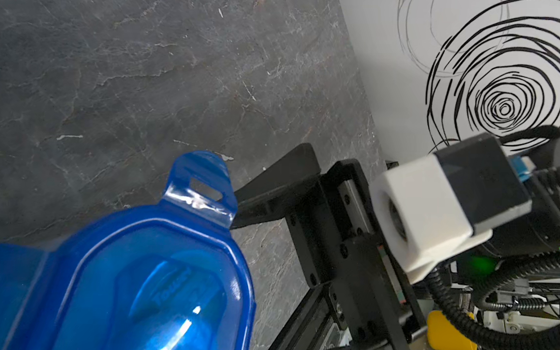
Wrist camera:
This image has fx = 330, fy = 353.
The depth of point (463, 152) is 10.8 cm.
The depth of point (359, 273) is 17.1 cm.
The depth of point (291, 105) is 44.8 cm.
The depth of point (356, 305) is 17.7 cm.
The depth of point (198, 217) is 13.9 cm.
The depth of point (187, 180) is 13.7 cm.
